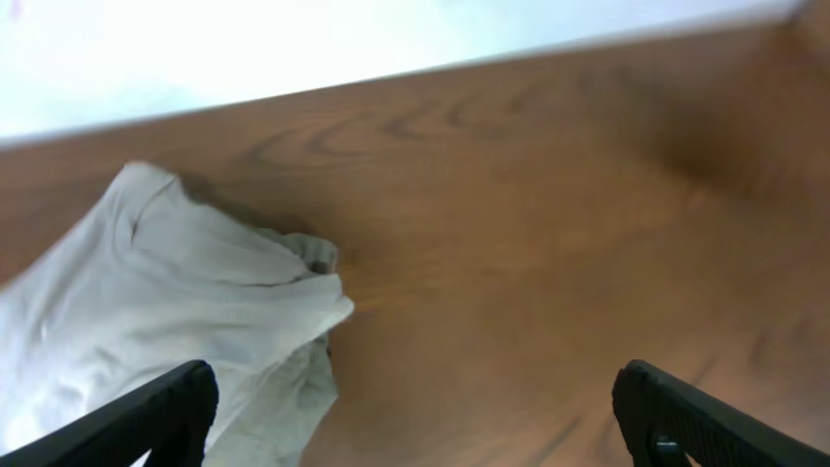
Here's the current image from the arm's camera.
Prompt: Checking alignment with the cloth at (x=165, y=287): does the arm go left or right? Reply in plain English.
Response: The lateral correction needed for the cloth at (x=165, y=287) is to the left.

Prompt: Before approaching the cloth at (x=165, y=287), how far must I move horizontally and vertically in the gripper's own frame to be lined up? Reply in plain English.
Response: The sideways and vertical offset from the gripper's axis to the cloth at (x=165, y=287) is 18.3 centimeters left and 9.7 centimeters down.

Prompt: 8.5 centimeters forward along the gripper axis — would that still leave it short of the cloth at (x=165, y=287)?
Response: yes

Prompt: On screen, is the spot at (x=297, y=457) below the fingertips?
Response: Yes.

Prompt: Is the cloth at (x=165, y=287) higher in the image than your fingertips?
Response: Yes.

